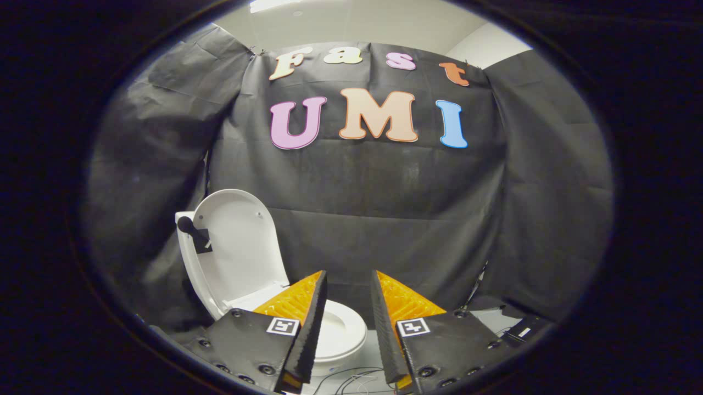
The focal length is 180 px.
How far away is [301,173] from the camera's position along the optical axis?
79.2 cm

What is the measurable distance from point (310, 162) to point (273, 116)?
0.37 metres

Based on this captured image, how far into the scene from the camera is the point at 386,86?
0.69 metres

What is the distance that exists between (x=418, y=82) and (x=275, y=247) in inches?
44.53

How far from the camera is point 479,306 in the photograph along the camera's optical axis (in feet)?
2.61

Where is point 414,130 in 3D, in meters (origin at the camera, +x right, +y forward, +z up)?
(0.274, 0.727, 0.388)

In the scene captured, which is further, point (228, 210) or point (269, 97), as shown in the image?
point (269, 97)

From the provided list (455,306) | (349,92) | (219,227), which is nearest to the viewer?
(219,227)

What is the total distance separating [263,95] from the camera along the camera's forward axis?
0.73 metres

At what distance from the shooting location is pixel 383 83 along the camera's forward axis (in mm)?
690

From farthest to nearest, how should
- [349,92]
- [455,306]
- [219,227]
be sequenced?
[455,306]
[349,92]
[219,227]

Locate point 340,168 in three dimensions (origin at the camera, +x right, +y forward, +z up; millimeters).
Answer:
(-62, 766, 183)

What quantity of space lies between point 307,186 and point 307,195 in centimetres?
4.9

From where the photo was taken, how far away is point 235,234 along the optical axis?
19.61 inches

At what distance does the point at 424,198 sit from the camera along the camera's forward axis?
0.78m

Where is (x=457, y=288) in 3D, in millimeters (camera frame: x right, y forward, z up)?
(604, 821, -567)

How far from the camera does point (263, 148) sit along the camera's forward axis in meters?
0.77

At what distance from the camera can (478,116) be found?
0.71 metres

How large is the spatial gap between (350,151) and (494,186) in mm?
791

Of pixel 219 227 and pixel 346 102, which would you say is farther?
pixel 346 102

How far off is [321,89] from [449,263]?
1.21 meters

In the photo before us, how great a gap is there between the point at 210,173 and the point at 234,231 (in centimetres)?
54.4

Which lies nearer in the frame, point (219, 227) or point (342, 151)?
point (219, 227)
